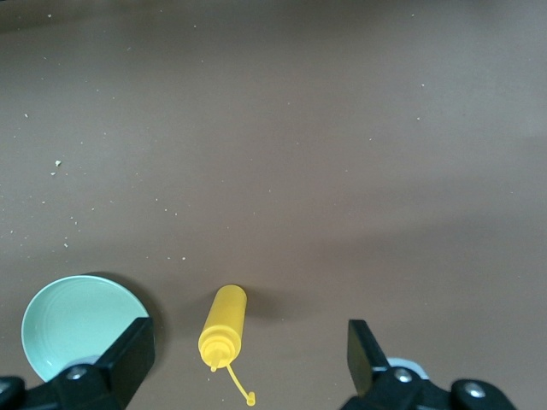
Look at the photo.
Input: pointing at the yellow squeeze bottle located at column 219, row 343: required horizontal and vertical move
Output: left: 0.049 meters, then down: 0.112 meters
